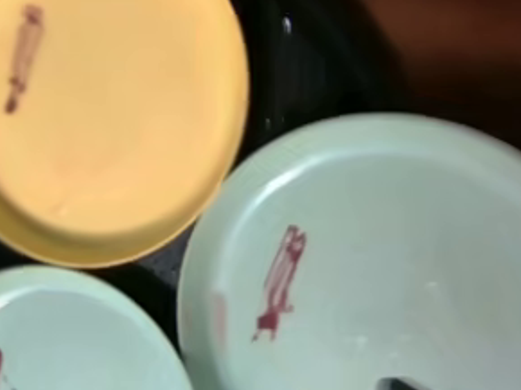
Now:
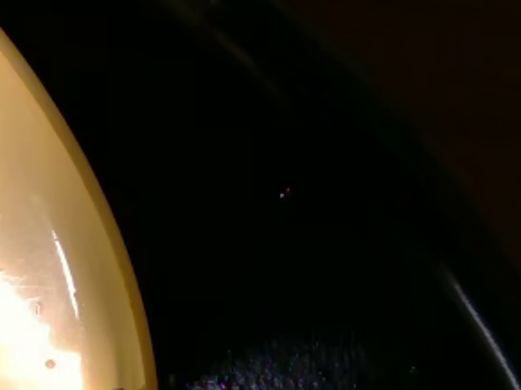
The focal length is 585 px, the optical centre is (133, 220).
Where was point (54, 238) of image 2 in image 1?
[221, 55]
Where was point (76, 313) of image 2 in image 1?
[226, 78]
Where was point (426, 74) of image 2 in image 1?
out of view
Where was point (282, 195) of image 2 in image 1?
[295, 36]
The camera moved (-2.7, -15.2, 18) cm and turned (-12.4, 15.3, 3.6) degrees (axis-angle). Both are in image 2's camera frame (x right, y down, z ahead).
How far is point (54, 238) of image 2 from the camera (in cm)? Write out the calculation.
In image 1: (221, 55)
Lens distortion: small
Without the rotation = (221, 55) rotated by (12.4, -15.3, -3.6) degrees = (48, -94)
Parallax in y = -94 − 238 = -332 px
Pixels from centre = -94 − 220 = -314 px
Depth = (focal length × move down − pixels from centre × move ahead) / parallax = (585 × (-15.2) − (-314) × 18) / (-332) = (-8892 − (-5652)) / (-332) = -3240 / (-332) = 9.8 cm
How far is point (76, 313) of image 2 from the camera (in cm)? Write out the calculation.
In image 1: (226, 78)
Lens distortion: small
Without the rotation = (226, 78) rotated by (12.4, -15.3, -3.6) degrees = (55, -66)
Parallax in y = -66 − 313 = -379 px
Pixels from centre = -66 − 220 = -286 px
Depth = (focal length × move down − pixels from centre × move ahead) / parallax = (585 × (-15.2) − (-286) × 18) / (-379) = (-8892 − (-5148)) / (-379) = -3744 / (-379) = 9.9 cm
